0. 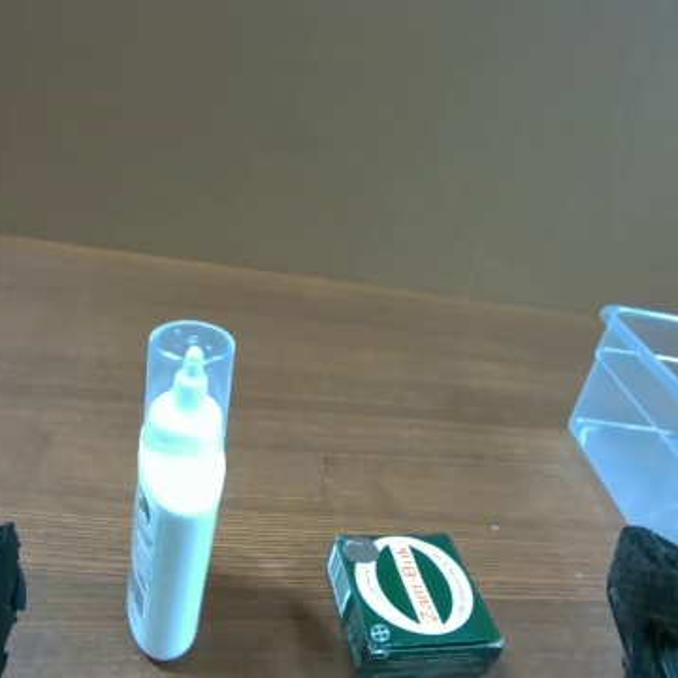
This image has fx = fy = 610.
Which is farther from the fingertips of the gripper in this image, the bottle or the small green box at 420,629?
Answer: small green box
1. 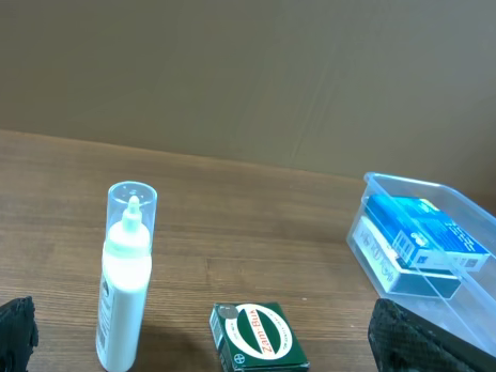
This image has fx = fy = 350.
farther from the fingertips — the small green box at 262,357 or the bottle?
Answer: small green box
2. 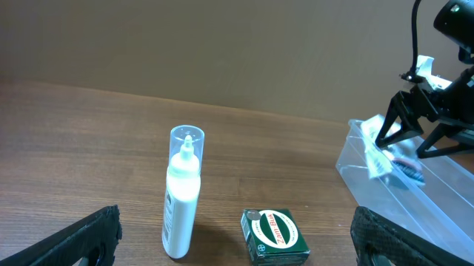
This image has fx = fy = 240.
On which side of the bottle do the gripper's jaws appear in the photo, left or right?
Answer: right
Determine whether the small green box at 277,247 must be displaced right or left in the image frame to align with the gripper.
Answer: left
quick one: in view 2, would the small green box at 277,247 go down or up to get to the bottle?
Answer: up
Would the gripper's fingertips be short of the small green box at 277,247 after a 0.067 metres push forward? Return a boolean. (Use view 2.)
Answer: True
